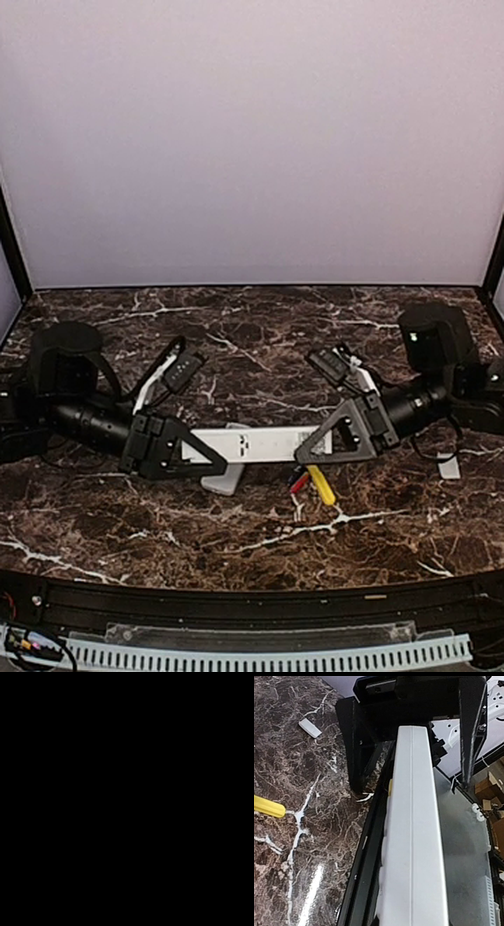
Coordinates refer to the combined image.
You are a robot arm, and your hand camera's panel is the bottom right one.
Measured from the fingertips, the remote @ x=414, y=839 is 4.6 cm away.
